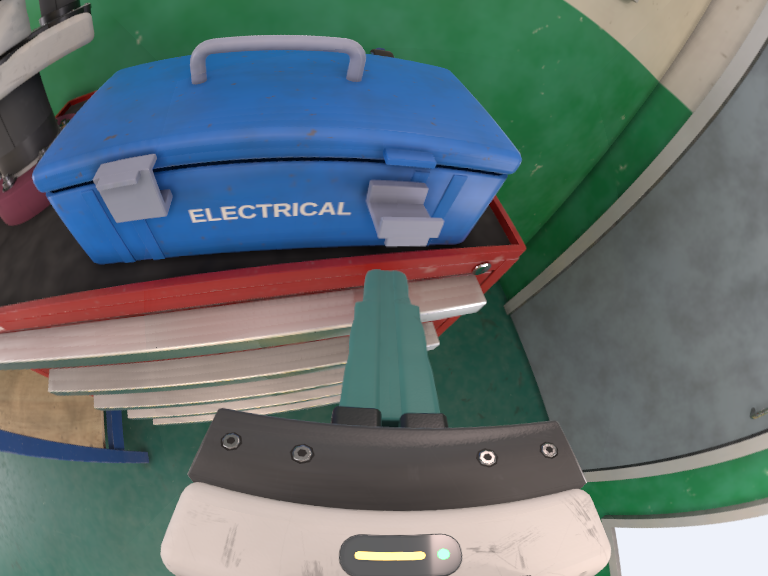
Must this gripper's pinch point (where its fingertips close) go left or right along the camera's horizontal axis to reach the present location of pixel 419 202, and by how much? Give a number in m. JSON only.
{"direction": "right", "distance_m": 0.024}

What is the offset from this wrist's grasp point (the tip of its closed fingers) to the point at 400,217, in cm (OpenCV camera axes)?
(0.9, -3.9, 0.7)

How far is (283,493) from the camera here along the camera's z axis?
0.043 metres

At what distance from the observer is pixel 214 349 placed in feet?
0.747

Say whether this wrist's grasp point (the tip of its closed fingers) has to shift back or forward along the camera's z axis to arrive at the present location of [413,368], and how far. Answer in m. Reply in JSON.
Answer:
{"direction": "back", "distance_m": 0.075}

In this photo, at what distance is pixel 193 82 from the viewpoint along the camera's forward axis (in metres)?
0.158

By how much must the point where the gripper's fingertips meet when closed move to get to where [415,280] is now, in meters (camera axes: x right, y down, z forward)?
(0.030, -0.005, 0.126)

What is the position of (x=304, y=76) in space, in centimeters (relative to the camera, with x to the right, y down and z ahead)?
(-6.0, -15.9, 18.6)

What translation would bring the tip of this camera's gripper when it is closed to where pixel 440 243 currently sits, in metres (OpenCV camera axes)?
(0.051, -0.039, 0.109)

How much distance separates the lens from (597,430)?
3.146ft

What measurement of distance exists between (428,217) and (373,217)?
38mm

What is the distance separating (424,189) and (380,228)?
4.8 cm

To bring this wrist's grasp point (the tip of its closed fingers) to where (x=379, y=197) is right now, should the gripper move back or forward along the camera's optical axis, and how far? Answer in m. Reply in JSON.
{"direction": "forward", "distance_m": 0.026}

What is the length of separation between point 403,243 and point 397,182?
4.2 cm

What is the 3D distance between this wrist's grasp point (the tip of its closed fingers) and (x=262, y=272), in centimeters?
10.3

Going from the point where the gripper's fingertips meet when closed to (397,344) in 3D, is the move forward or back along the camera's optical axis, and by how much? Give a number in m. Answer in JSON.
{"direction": "back", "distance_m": 0.064}

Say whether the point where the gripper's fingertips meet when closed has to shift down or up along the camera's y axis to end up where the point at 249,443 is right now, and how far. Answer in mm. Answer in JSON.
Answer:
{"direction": "down", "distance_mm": 33}

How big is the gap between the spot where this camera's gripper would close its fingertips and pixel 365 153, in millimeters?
80

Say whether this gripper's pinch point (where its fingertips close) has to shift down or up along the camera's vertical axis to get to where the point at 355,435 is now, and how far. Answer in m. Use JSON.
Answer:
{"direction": "down", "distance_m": 0.032}

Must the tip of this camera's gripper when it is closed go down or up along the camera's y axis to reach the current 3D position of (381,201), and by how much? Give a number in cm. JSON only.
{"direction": "up", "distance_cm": 5.5}
